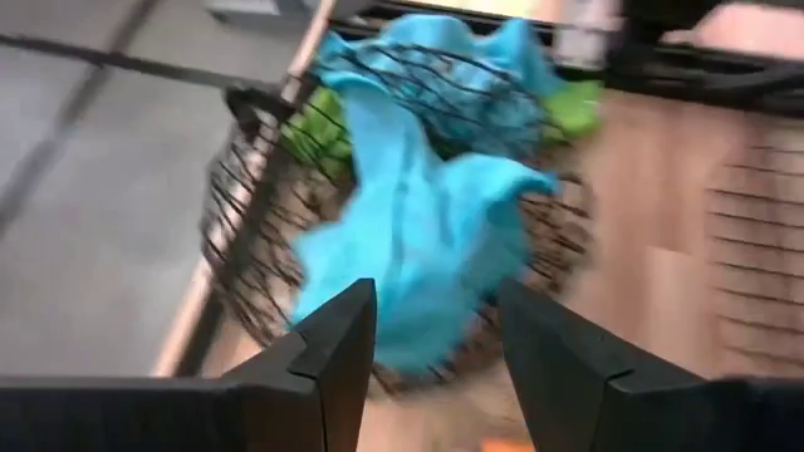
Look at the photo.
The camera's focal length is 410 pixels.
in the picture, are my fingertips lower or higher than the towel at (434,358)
Higher.
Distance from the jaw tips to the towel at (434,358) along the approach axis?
Roughly 153 mm.
